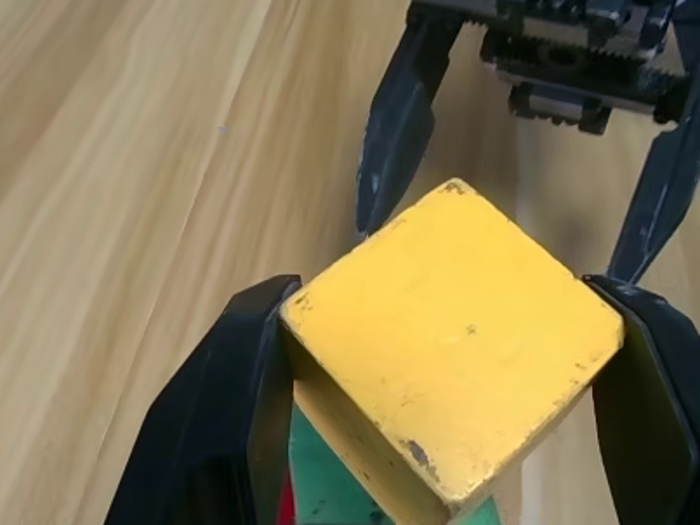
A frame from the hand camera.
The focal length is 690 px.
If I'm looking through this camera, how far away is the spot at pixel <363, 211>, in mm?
I'd estimate 201 mm.

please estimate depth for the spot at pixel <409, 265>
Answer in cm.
It's about 9.7 cm away.

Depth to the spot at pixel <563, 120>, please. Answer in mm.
The spot at pixel <563, 120> sits about 237 mm away.

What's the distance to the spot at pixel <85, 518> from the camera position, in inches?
The camera is 8.5 in from the spot at pixel <85, 518>.

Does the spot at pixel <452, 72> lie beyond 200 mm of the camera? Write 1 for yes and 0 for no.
1

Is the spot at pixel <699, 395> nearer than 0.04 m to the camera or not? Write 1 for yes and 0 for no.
0

